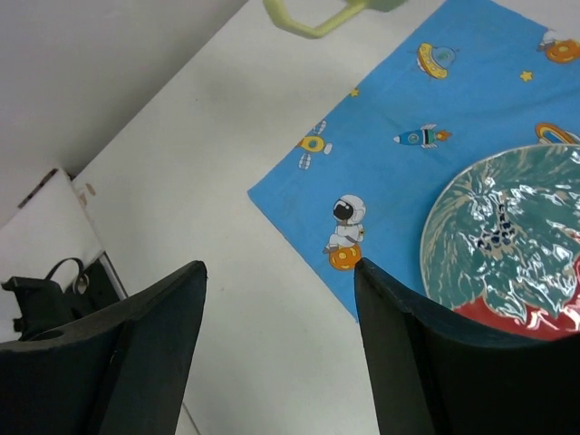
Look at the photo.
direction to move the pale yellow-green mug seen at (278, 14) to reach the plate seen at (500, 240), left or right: right
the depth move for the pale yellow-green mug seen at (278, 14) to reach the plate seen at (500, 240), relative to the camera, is farther
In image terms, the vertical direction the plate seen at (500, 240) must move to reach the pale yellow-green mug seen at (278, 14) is up.
